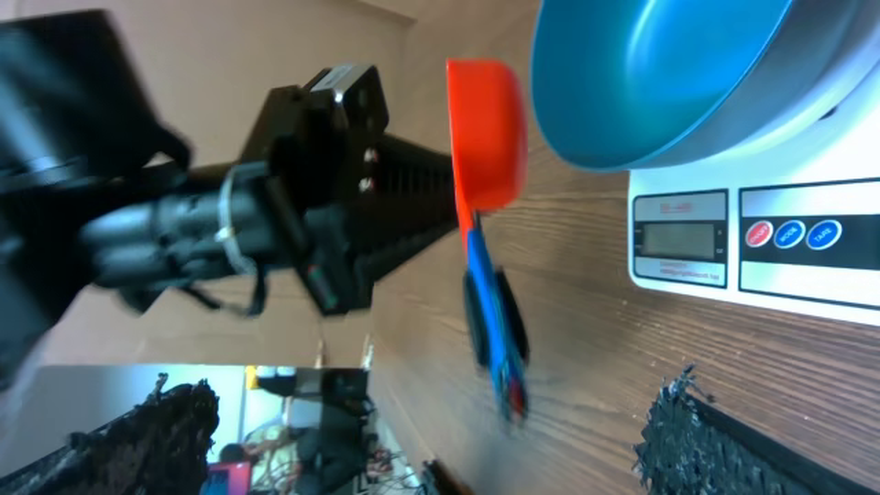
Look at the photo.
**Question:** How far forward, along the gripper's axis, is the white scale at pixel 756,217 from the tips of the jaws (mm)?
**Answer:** 145

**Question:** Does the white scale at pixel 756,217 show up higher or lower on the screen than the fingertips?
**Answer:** higher

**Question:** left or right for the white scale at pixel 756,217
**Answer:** right

